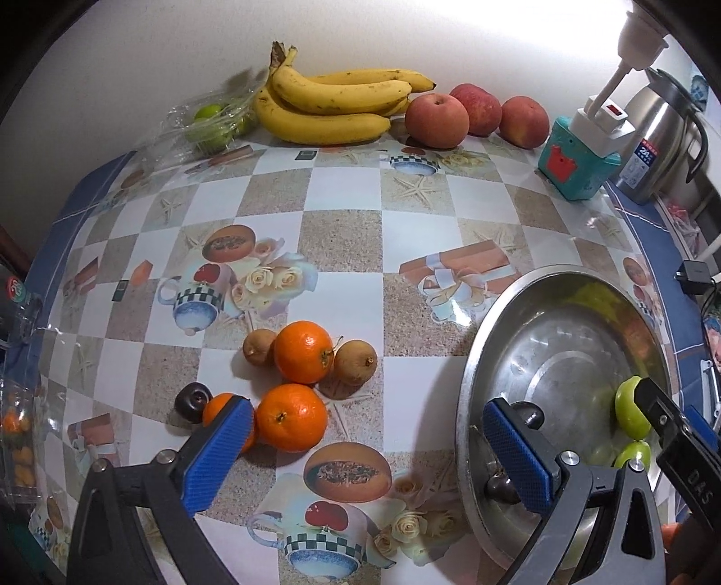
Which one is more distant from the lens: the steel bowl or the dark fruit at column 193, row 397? The steel bowl.
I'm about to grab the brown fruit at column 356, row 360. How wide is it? 0.024m.
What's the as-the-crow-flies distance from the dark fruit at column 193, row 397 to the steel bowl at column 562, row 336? 0.269m.
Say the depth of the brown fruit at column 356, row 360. 0.154m.
